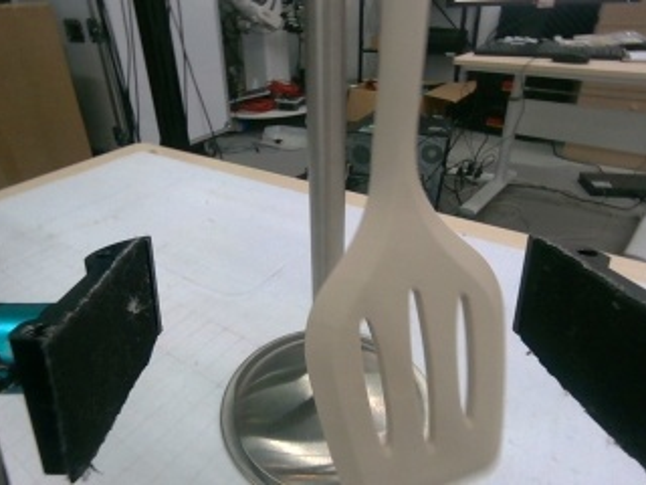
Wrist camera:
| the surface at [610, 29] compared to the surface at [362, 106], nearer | surface at [610, 29] |
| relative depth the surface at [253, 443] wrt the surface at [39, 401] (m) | 0.21 |
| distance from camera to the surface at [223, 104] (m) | 2.62 |
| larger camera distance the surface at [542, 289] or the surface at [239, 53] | surface at [239, 53] |
